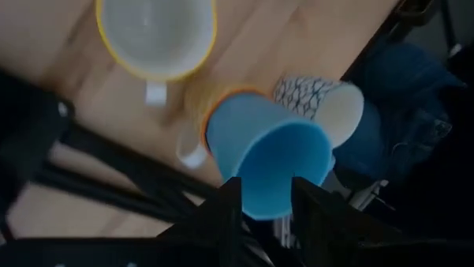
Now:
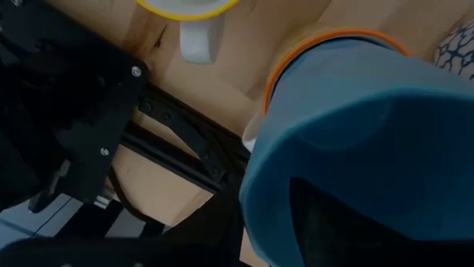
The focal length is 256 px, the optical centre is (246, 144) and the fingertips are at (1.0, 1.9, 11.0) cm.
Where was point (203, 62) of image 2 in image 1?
[157, 106]
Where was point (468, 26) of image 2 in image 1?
[286, 80]
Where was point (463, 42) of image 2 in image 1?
[286, 89]
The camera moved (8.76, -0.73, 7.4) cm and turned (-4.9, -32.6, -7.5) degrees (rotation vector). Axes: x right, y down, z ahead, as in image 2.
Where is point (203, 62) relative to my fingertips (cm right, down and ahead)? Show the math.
In image 1: (157, 106)
Lens distortion: small
With the camera's turn undone = (157, 106) rotated by (4.9, 32.6, 7.5) degrees = (314, 82)
Parallax in x = 314 - 203 = 111 px
Pixels from centre = 314 - 246 = 68 px
Depth = (focal length · move right - pixels from centre · move ahead) / parallax = (256 · 8.76 - 68 · 7.4) / 111 = (2242.56 - 503.2) / 111 = 1739.36 / 111 = 15.7 cm
Right of the camera = (x - centre x) · depth / focal length = (203 - 246) · 15.7 / 256 = -2.6 cm
Down from the camera = (y - centre y) · depth / focal length = (62 - 144) · 15.7 / 256 = -5.0 cm
Offset = (right, down, depth) - fingertips = (-2.6, -5.0, 15.7) - (1.0, 1.9, 11.0) = (-3.6, -6.9, 4.7) cm
Between the fingers? no
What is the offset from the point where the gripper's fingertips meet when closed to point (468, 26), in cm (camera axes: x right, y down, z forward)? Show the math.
In image 1: (286, 80)
Lens distortion: small, but the point shifts too little to triangulate reliably
Depth by eye ≈ 20.1 cm
Right of the camera ≈ 17.6 cm
Down from the camera ≈ -9.4 cm
Offset = (right, down, depth) - fingertips = (17.6, -9.4, 20.1) - (1.0, 1.9, 11.0) = (16.6, -11.3, 9.1) cm
Between the fingers? no
